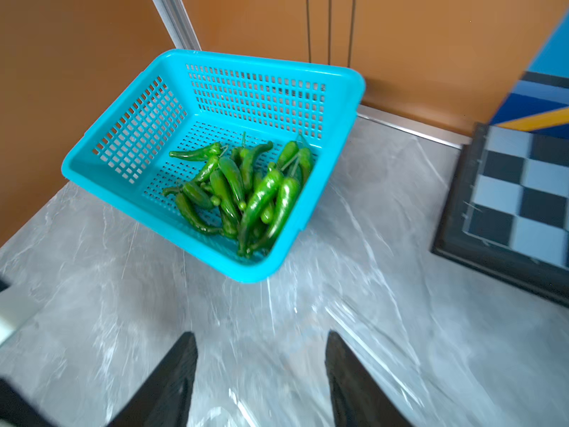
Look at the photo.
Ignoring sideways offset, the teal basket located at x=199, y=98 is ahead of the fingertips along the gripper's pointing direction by 43 centimeters.
